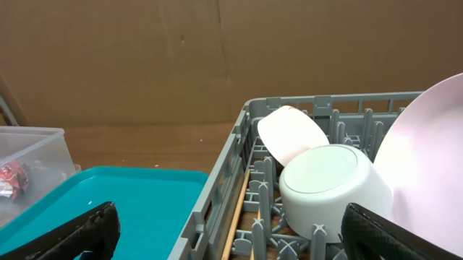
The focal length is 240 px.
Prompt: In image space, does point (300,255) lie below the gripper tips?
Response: yes

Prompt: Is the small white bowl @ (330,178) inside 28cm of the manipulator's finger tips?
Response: yes

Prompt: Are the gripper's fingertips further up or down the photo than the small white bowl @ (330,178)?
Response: down

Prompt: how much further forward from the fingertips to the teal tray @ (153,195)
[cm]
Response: 24.3

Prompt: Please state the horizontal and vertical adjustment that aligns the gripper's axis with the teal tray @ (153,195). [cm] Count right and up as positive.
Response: (-13.1, -19.7)

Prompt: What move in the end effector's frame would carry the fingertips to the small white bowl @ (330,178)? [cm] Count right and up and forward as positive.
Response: (9.6, -6.5, 11.3)

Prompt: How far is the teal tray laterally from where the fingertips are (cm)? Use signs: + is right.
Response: -13.1

